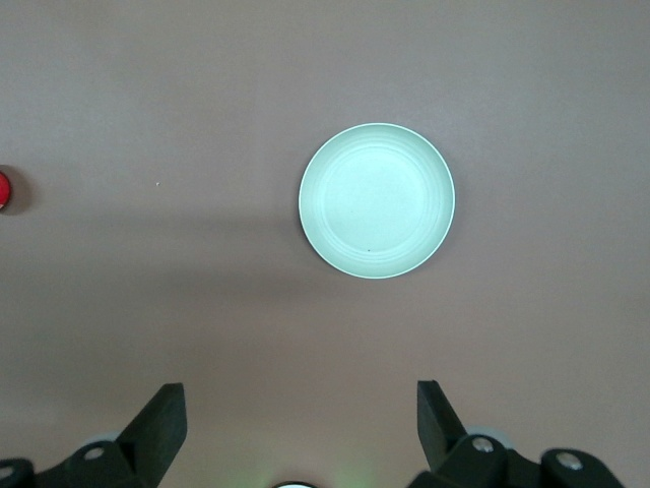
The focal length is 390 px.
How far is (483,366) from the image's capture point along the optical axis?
2.062 feet

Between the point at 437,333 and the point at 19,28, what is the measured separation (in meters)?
0.772

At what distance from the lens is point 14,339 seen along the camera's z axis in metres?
0.665

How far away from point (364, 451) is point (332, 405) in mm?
103

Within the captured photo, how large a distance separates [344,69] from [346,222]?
218 mm

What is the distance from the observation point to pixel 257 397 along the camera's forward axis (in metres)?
0.661

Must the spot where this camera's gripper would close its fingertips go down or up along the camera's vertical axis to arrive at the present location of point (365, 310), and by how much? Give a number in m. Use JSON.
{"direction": "down", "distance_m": 0.043}

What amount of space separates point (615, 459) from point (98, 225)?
92.7 cm

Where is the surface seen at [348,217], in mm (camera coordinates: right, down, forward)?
(32, -43, 592)

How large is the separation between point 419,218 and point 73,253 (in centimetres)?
55.3

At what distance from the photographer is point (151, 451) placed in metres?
0.120

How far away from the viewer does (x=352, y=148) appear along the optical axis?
57.1 centimetres

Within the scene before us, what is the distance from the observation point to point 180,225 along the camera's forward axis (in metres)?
0.612

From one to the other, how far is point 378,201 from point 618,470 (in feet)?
1.978

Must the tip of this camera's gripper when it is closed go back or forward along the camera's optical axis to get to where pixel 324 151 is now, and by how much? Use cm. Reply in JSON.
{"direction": "forward", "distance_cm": 40.1}

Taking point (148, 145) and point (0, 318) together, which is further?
point (0, 318)

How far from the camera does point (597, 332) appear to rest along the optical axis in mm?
608

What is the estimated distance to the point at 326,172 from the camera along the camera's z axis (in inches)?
22.79

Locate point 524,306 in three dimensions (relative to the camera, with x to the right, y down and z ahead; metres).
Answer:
(0.306, 0.094, 0.606)

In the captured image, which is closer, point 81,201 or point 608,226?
point 608,226

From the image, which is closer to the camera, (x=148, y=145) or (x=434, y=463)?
(x=434, y=463)

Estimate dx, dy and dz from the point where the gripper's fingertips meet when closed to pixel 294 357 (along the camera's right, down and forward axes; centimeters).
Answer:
(-4.4, 12.3, 48.0)

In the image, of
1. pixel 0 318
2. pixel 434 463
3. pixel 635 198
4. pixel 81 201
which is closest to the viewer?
pixel 434 463

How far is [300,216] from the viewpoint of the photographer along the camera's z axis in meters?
0.599

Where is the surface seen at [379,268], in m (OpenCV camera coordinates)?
(0.078, 0.035, 0.594)

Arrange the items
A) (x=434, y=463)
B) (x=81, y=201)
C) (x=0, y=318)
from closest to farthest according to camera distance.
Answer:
1. (x=434, y=463)
2. (x=81, y=201)
3. (x=0, y=318)

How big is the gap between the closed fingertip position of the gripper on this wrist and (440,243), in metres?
0.449
